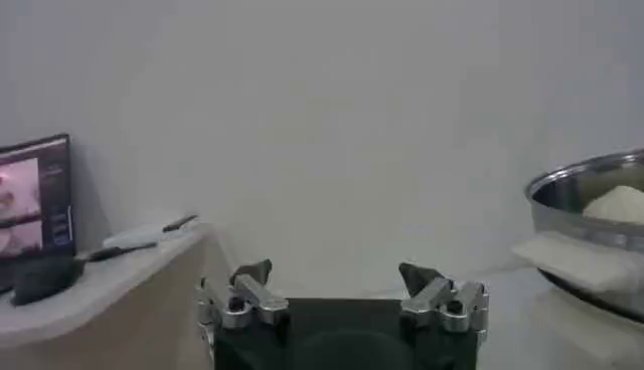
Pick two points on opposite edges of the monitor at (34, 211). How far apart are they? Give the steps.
Real size: about 23.5 cm
Edge pixels: (31, 141), (37, 257)
Size in pixels = sqrt((37 - 31)^2 + (257 - 141)^2) = 116 px
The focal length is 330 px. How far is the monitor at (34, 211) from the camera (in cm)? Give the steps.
Depth = focal length * real size / size in pixels = 330 * 23.5 / 116 = 66.9 cm
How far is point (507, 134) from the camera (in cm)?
58.3
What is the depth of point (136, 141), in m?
0.666
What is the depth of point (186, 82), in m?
0.636
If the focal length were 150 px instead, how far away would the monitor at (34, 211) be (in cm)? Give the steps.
Depth = focal length * real size / size in pixels = 150 * 23.5 / 116 = 30.4 cm
